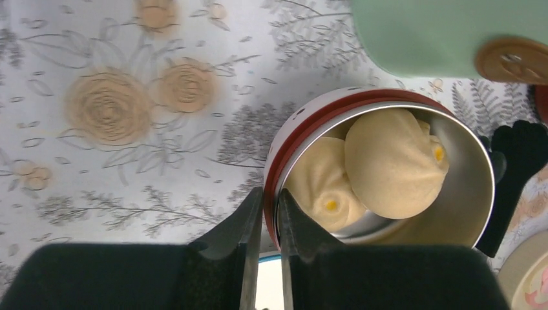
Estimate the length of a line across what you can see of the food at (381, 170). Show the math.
Physical size ≈ 4.7 cm
Endpoints: (354, 190), (431, 135)
Size in pixels = √((431 - 354)² + (190 - 135)²) = 95 px
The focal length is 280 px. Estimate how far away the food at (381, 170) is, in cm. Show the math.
Distance = focal length · physical size / size in pixels = 280 · 4.7 / 95 = 13.9 cm
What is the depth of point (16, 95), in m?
0.130
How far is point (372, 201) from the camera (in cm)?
14.5
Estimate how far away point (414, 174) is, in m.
0.134
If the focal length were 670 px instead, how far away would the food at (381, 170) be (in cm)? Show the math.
Distance = focal length · physical size / size in pixels = 670 · 4.7 / 95 = 33.1 cm
